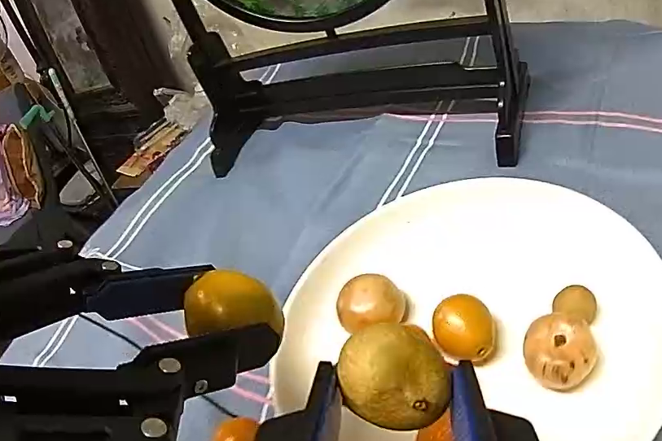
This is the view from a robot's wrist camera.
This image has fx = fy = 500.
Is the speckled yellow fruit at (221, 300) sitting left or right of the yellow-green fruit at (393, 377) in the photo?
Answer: Left
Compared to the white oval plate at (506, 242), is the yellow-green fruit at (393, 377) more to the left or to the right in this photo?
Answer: Left
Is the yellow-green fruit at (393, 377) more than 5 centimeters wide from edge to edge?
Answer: No
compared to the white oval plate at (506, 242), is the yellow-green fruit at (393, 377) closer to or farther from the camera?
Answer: Closer
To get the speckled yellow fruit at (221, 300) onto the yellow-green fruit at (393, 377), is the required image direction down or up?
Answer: Down
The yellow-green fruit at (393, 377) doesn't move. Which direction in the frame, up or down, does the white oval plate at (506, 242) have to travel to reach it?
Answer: Down
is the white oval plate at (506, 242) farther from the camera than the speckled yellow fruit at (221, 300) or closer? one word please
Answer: Farther
